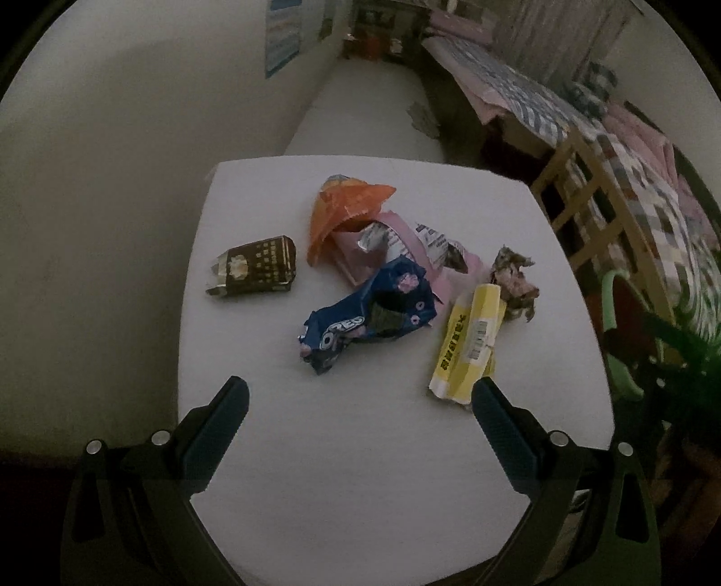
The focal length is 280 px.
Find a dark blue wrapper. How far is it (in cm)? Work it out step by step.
Location: (370, 316)
Edges: (300, 343), (429, 283)
Apparent size = sqrt((429 - 300)^2 + (343 - 283)^2) = 142 px
Real size ≈ 10.9 cm
Depth = focal length * real size / apparent size = 280 * 10.9 / 142 = 21.5 cm
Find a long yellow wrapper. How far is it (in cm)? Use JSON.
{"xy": [469, 347], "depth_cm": 23.3}
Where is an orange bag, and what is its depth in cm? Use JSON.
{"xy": [343, 212], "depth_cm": 22.4}
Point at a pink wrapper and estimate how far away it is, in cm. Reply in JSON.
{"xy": [397, 253], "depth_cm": 22.0}
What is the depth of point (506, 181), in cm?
41.9
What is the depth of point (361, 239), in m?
0.230
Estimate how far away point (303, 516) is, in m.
0.181
